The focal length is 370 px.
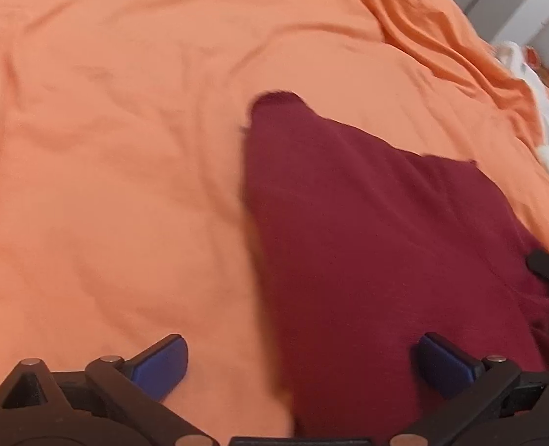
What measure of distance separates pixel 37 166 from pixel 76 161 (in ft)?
0.090

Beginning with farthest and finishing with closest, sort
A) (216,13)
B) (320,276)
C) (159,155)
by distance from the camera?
(216,13) > (159,155) > (320,276)

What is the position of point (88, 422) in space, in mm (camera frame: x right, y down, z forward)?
(-39, 39, 60)

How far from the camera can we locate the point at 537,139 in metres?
0.607

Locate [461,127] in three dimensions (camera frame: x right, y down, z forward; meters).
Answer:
(0.263, -0.141, 0.462)

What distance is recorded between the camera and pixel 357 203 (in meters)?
0.211

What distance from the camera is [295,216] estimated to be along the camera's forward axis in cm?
20.4

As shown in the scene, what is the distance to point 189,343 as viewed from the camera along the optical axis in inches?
6.68

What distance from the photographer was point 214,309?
0.187m

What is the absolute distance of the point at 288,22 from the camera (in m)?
0.454

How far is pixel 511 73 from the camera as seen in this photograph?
68.1 cm

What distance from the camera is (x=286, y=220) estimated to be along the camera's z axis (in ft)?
0.667

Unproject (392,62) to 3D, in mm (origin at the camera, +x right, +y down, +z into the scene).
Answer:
(195, -280, 563)

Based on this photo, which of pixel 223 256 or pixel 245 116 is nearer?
pixel 223 256

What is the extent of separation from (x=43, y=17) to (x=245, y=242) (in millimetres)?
324

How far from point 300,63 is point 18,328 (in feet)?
1.259

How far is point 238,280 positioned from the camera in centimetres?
20.3

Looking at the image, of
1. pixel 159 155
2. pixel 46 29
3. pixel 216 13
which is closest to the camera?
pixel 159 155

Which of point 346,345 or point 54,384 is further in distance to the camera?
point 346,345

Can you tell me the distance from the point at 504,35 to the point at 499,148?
1782mm

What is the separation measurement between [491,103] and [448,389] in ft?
2.420

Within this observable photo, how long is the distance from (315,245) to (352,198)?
0.143 feet

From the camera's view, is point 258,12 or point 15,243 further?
point 258,12
